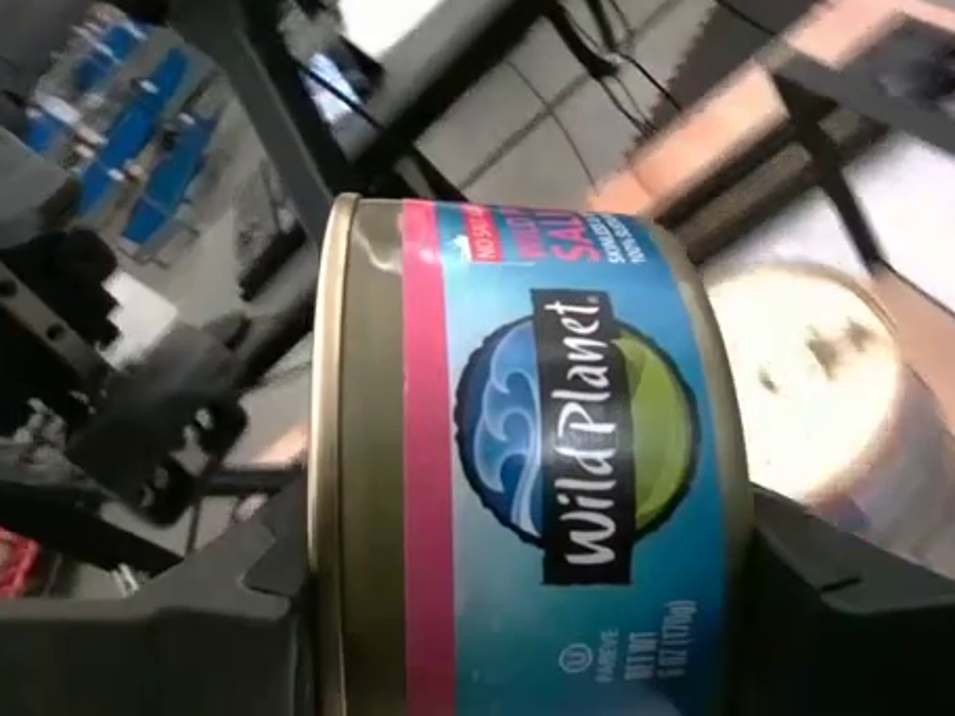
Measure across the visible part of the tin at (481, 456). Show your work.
True size ~ 4.7 cm
Edge pixels: (311, 456), (742, 456)
Size in pixels = 742 - 311 = 431 px
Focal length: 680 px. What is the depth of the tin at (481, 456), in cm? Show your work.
Distance = focal length * true size / size in pixels = 680 * 4.7 / 431 = 7.4 cm
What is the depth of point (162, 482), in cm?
24.7
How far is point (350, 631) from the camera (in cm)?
6.9
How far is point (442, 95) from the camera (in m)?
0.739
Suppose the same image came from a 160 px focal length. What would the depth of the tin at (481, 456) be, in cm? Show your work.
Distance = focal length * true size / size in pixels = 160 * 4.7 / 431 = 1.7 cm
